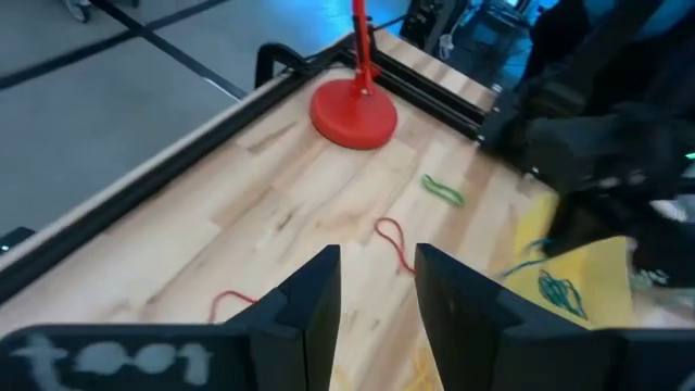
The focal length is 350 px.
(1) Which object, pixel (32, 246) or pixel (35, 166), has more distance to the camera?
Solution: Pixel (35, 166).
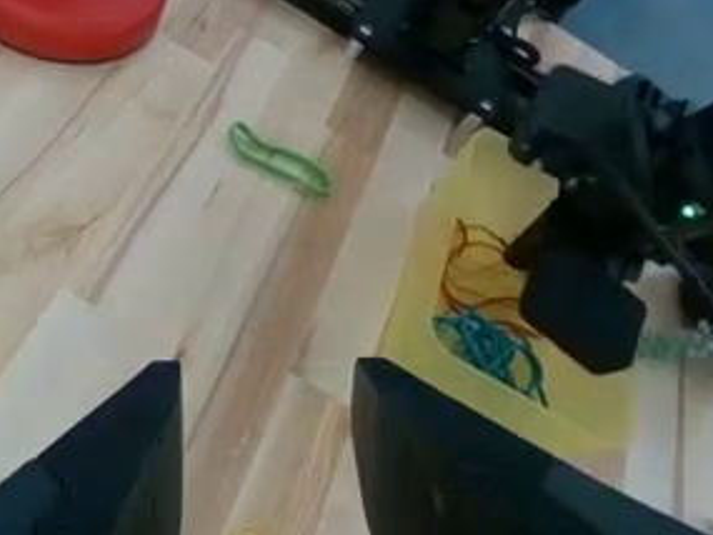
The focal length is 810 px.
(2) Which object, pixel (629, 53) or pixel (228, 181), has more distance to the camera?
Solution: Pixel (629, 53).
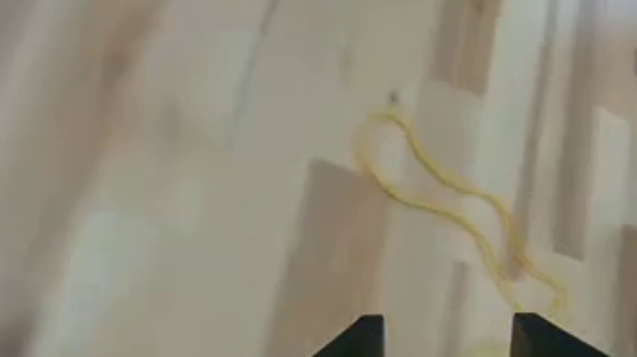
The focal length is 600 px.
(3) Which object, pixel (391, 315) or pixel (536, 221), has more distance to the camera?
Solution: Pixel (536, 221).
